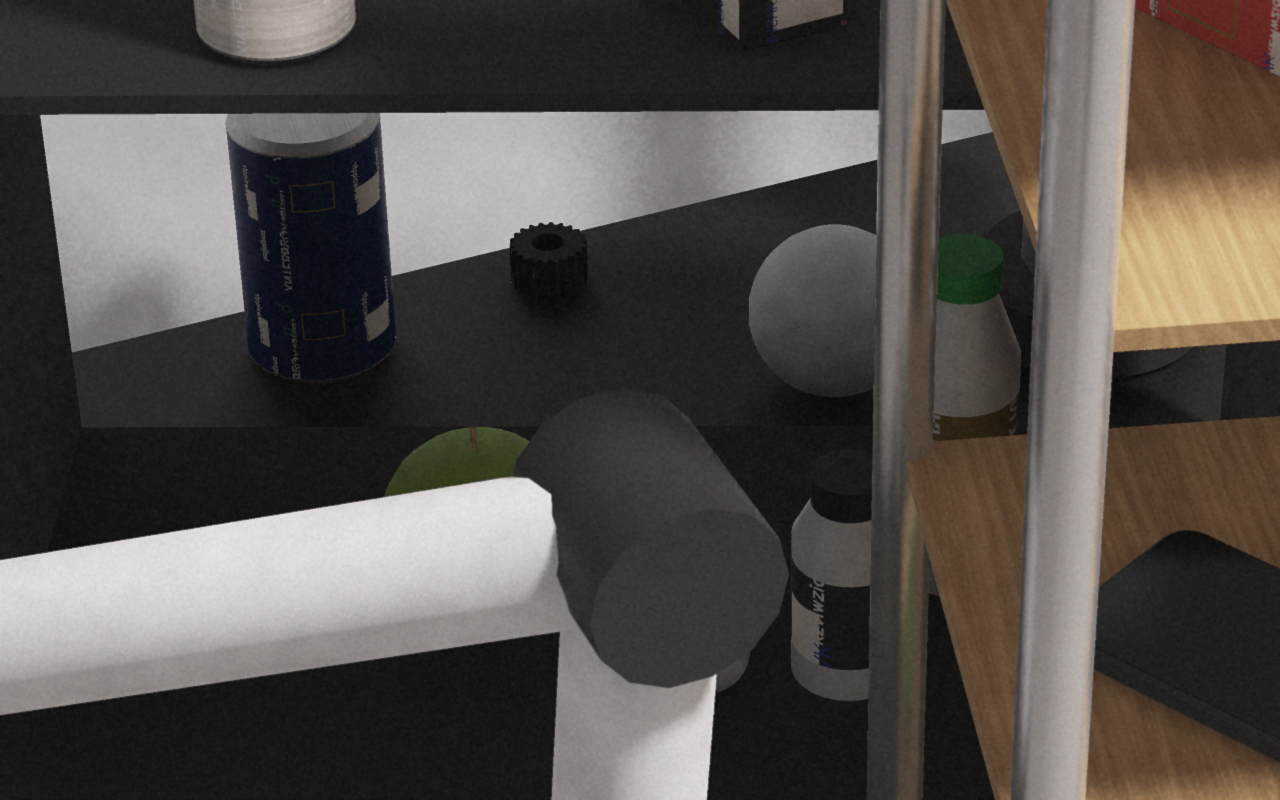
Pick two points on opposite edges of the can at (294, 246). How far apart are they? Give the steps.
True span ≈ 6.5 cm
Opposite edges: (238, 251), (388, 240)
Span in the image = √((388 - 238)² + (251 - 240)²) = 150 px
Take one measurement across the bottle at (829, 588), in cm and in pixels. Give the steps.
True span ≈ 9.8 cm
Opposite edges: (828, 697), (832, 451)
Span in the image = √((832 - 828)² + (697 - 451)²) = 246 px
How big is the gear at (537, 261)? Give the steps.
True span ≈ 3.5 cm
Opposite edges: (510, 263), (587, 259)
Span in the image = √((587 - 510)² + (263 - 259)²) = 77 px
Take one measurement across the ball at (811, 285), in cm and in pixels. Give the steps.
True span ≈ 7.1 cm
Opposite edges: (810, 393), (813, 227)
Span in the image = √((813 - 810)² + (393 - 227)²) = 166 px
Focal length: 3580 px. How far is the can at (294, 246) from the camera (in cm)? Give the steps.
Distance = focal length × true span / span in the image = 3580 × 6.5 / 150 = 155.1 cm
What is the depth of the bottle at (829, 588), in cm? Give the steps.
Distance = focal length × true span / span in the image = 3580 × 9.8 / 246 = 142.6 cm
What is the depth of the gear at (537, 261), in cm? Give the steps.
Distance = focal length × true span / span in the image = 3580 × 3.5 / 77 = 162.7 cm
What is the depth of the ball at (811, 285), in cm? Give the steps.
Distance = focal length × true span / span in the image = 3580 × 7.1 / 166 = 153.1 cm
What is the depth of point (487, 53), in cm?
118.6
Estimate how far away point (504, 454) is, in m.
1.40
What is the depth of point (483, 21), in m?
1.20
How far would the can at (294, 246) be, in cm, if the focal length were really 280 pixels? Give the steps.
Distance = focal length × true span / span in the image = 280 × 6.5 / 150 = 12.1 cm
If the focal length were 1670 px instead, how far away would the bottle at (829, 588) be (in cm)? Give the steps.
Distance = focal length × true span / span in the image = 1670 × 9.8 / 246 = 66.5 cm
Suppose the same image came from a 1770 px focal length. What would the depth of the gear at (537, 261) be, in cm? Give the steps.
Distance = focal length × true span / span in the image = 1770 × 3.5 / 77 = 80.5 cm
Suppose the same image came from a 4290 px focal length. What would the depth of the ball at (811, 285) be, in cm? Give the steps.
Distance = focal length × true span / span in the image = 4290 × 7.1 / 166 = 183.5 cm
